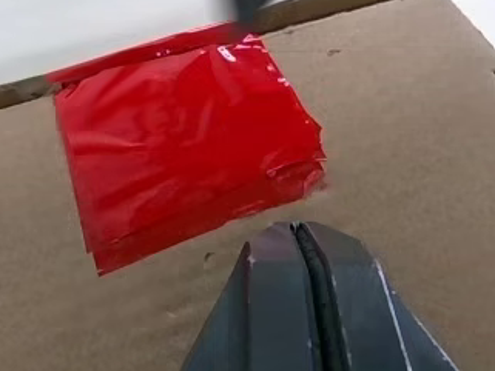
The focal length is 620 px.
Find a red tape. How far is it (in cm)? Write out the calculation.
Pixel: (188, 136)
Edges: (72, 175), (300, 102)
Apparent span = √((300 − 72)² + (175 − 102)²) = 239 px
Actual span ≈ 4.6 cm
Distance = focal length × actual span ÷ apparent span = 620 × 4.6 ÷ 239 = 11.9 cm
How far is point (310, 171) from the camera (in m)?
0.11
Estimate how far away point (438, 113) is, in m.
0.12
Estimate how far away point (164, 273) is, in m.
0.10
